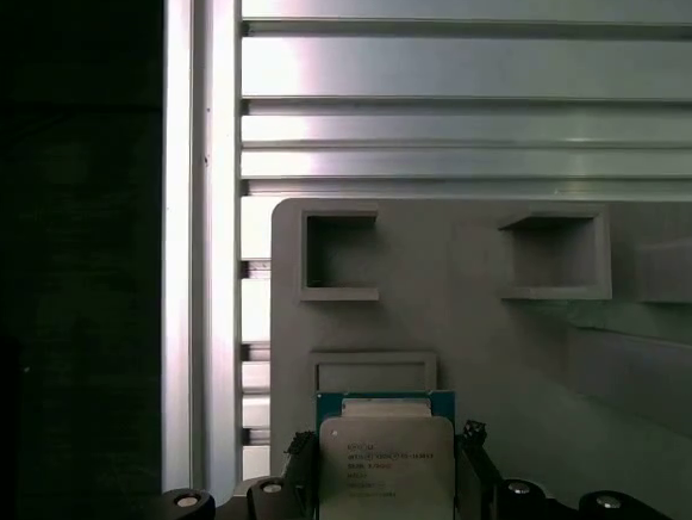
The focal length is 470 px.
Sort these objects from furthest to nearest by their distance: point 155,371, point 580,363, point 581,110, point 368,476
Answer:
1. point 155,371
2. point 581,110
3. point 580,363
4. point 368,476

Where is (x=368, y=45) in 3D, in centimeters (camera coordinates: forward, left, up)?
(23.6, -1.1, 10.7)

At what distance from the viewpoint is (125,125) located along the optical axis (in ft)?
3.55

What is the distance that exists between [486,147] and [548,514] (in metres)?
0.18

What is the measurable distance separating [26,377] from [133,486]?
1.113 feet

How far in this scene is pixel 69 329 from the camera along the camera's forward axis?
1059mm

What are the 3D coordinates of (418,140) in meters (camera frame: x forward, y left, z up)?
(0.235, -0.036, 0.060)

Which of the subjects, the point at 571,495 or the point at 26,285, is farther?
the point at 26,285

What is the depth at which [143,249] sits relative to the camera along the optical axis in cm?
107.1

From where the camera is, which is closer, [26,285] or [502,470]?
[502,470]

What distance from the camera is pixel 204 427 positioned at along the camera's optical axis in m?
0.23

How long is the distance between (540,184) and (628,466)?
0.470ft

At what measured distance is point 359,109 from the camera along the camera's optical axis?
236mm

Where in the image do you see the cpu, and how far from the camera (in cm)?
(385, 476), 14.7 cm

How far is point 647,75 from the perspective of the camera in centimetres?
23.7

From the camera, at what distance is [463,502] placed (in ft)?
0.44

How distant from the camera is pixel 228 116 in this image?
0.23m

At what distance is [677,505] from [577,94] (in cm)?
20.7
